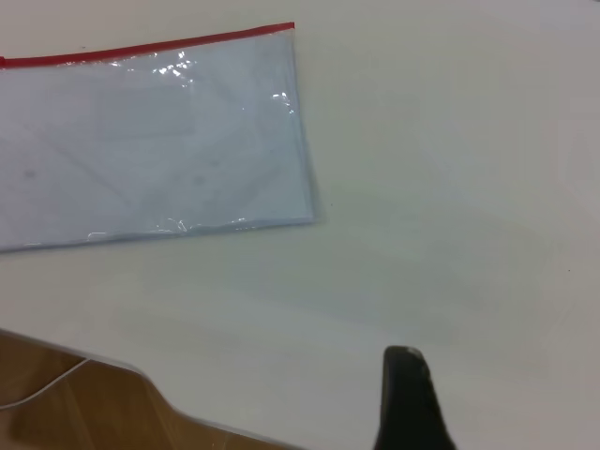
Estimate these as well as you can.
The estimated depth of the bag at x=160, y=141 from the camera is 0.56 metres.
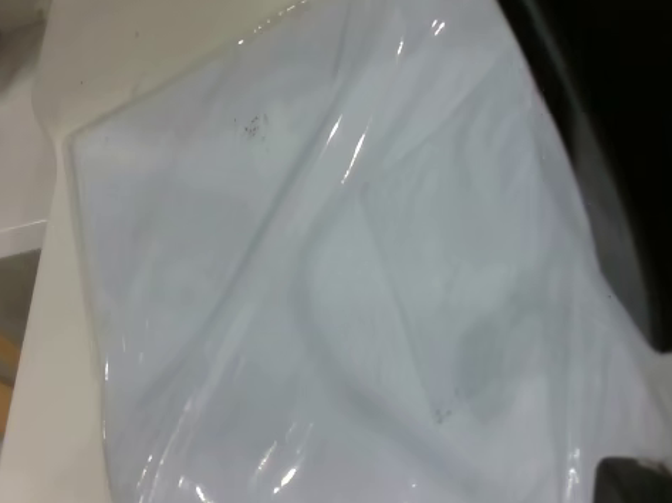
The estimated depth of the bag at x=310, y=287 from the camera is 0.28 metres.
